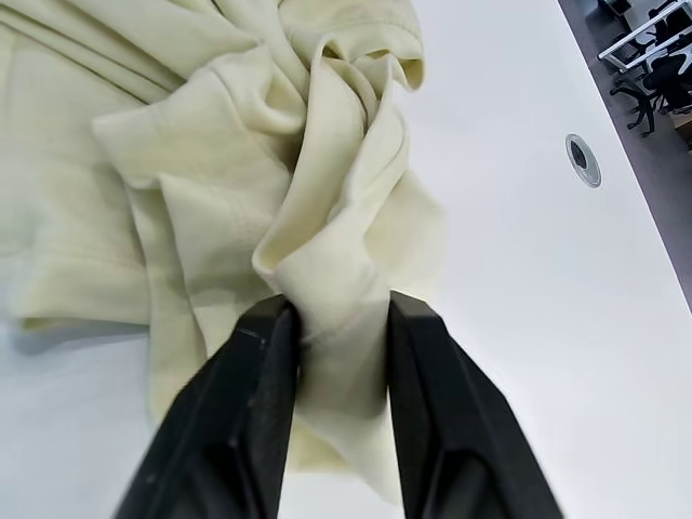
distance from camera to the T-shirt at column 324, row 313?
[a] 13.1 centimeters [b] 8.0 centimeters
[b] 8.0 centimeters
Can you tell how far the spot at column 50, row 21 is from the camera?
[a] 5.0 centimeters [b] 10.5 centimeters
[b] 10.5 centimeters
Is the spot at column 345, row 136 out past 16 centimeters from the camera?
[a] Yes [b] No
[b] No
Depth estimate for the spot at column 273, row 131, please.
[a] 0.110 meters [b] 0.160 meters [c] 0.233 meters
[a] 0.110 meters
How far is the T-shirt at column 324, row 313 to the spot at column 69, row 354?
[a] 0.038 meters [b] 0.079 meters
[b] 0.079 meters
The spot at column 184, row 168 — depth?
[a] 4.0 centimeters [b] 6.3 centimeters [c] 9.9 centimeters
[c] 9.9 centimeters
